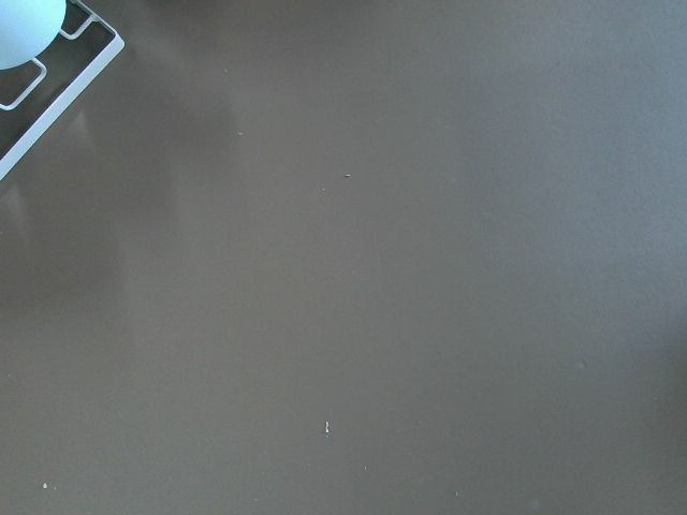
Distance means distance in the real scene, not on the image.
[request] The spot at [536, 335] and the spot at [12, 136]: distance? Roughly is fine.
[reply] 17 inches
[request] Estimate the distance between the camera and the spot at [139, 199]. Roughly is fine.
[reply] 15 inches
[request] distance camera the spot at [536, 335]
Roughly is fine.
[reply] 15 inches
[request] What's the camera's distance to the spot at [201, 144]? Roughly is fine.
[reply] 15 inches
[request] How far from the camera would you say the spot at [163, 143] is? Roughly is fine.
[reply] 15 inches
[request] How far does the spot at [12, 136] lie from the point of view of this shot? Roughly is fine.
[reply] 15 inches
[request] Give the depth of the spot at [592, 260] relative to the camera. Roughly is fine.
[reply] 15 inches
